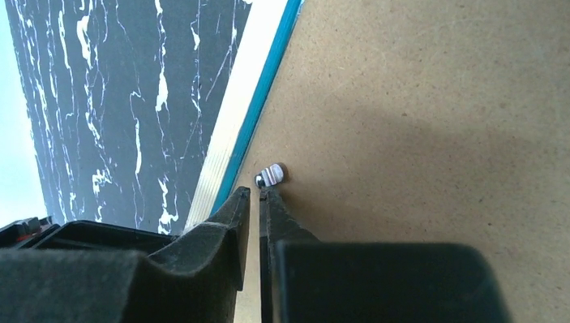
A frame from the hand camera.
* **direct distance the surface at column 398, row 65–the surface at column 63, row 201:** 51 centimetres.
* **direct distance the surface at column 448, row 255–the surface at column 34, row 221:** 19 centimetres.
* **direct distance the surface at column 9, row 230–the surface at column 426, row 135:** 18 centimetres.
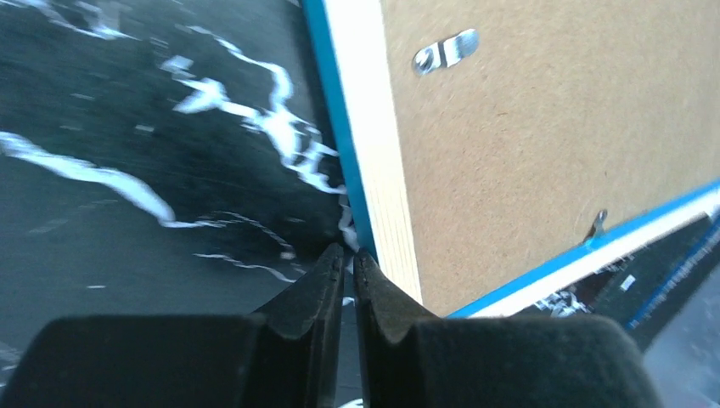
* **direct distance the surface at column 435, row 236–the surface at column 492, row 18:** 9 centimetres.
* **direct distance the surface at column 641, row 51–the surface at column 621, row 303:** 19 centimetres.
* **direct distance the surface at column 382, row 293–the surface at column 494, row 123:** 10 centimetres.
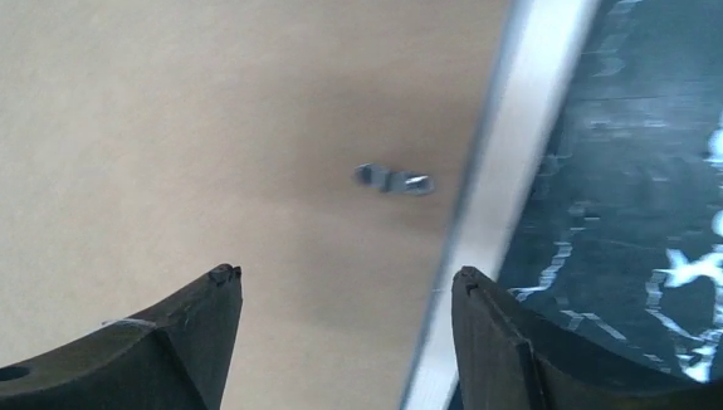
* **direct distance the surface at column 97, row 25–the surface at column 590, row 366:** 18 centimetres.
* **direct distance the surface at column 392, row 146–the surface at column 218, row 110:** 6 centimetres.
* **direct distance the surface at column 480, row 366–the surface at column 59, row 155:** 18 centimetres.
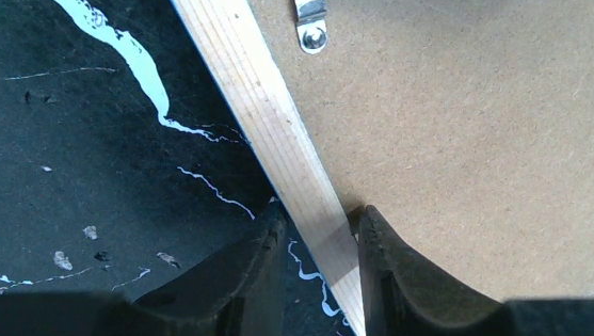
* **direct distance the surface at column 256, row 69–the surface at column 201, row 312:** 6 centimetres.
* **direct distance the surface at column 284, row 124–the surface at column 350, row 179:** 4 centimetres.
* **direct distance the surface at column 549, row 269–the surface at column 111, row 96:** 19 centimetres.
